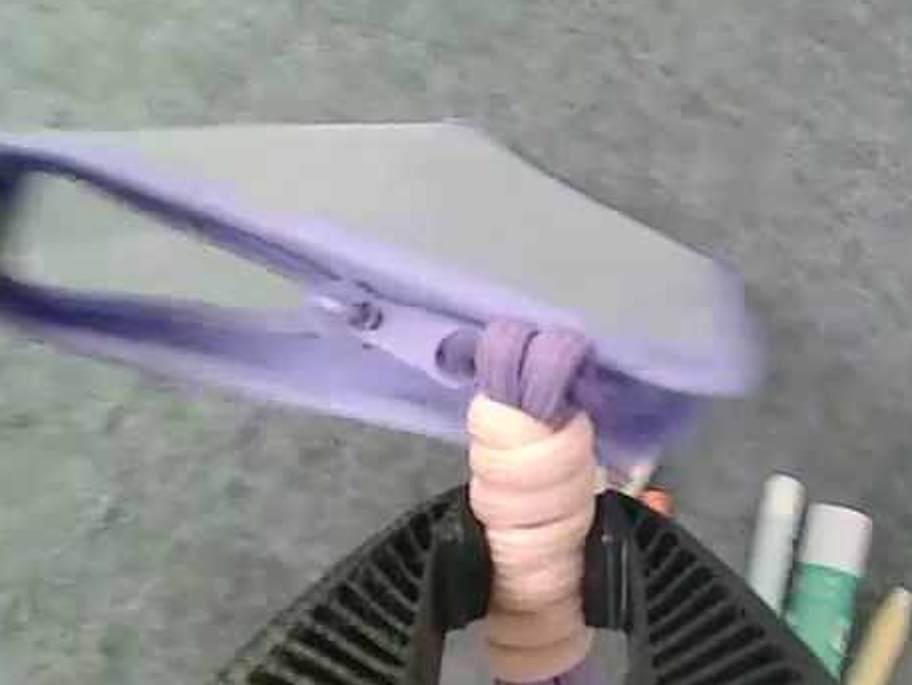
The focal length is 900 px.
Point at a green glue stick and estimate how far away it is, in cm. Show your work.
Location: (835, 538)
Opposite edges: (794, 582), (854, 595)
Apparent span = √((854 − 794)² + (595 − 582)²) = 61 px
True span ≈ 2.0 cm
Distance from the camera = focal length × true span ÷ apparent span = 900 × 2.0 ÷ 61 = 29.5 cm
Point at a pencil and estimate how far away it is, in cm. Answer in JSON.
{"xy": [889, 630], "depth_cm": 31.5}
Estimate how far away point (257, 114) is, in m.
0.36
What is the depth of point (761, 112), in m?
0.37
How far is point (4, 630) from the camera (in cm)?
29.9
